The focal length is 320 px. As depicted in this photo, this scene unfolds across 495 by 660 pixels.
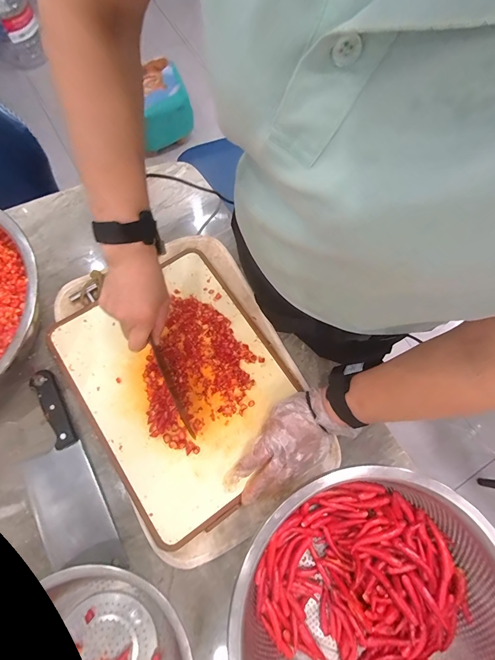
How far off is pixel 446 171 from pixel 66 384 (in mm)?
503

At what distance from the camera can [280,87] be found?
0.498 feet

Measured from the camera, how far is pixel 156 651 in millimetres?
379

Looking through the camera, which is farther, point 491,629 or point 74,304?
point 74,304

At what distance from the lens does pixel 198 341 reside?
1.549ft

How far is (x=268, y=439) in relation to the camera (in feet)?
1.31

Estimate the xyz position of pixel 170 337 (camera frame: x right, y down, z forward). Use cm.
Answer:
(-11.1, 1.1, 47.2)

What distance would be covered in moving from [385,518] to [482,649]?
143mm

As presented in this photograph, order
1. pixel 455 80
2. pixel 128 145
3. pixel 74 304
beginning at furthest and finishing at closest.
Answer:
pixel 74 304 → pixel 128 145 → pixel 455 80

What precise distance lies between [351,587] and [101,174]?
1.739ft

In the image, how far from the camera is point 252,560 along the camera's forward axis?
312 mm

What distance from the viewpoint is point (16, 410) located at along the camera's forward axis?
0.45 meters

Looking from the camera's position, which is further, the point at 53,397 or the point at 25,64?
the point at 25,64

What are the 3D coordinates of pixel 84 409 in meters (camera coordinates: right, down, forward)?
(-0.231, 0.113, 0.459)

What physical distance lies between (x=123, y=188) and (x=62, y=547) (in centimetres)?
43.6

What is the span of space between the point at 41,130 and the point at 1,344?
62.05 inches

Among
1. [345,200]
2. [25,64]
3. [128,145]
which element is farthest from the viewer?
[25,64]

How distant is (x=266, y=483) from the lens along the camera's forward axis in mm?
404

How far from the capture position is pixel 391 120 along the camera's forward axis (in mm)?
137

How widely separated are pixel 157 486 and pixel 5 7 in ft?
6.07

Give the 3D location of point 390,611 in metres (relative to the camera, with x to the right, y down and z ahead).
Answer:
(0.162, 0.319, 0.369)

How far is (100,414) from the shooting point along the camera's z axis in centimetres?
43.9

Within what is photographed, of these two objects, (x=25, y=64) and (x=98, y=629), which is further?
(x=25, y=64)
